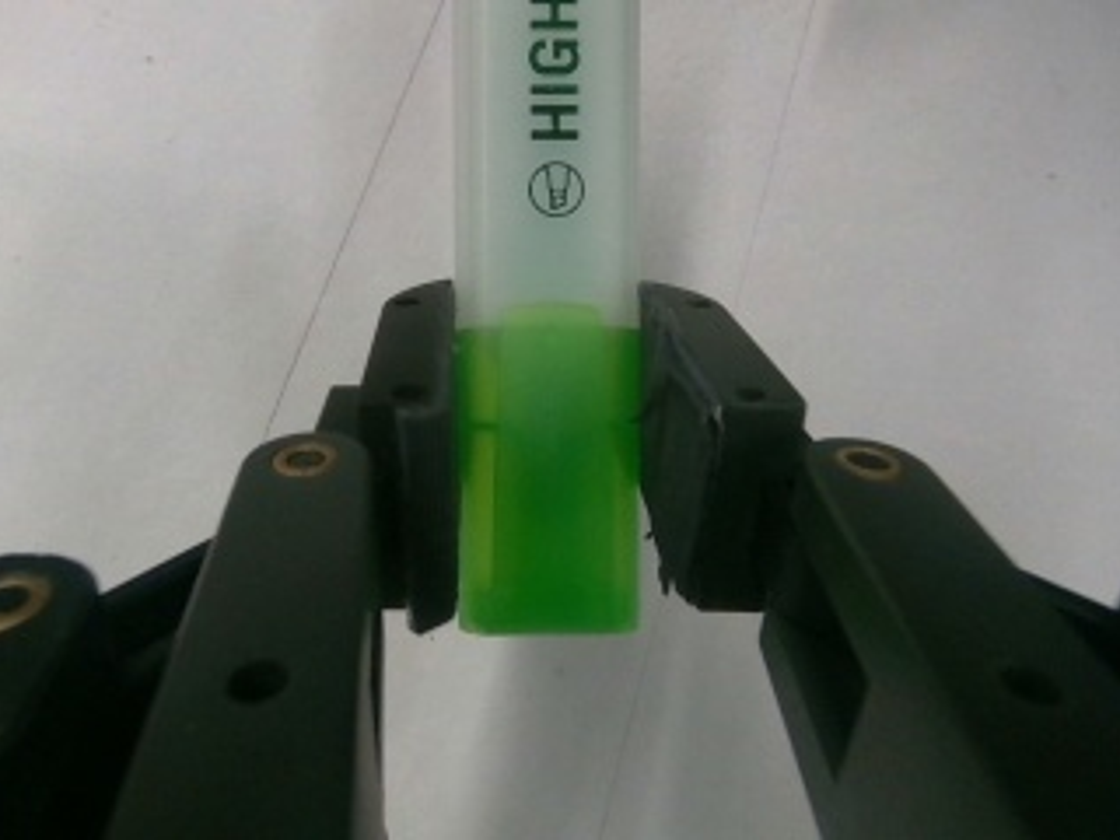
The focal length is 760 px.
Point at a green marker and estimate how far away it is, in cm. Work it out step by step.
Pixel: (547, 50)
Opposite edges: (460, 317), (632, 315)
Size in the image = √((632 − 460)² + (317 − 315)²) = 172 px
Real size ≈ 2.0 cm
Depth = focal length × real size / size in the image = 760 × 2.0 / 172 = 8.8 cm
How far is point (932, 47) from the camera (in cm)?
18.8
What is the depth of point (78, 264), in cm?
18.4
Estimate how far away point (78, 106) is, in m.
0.196
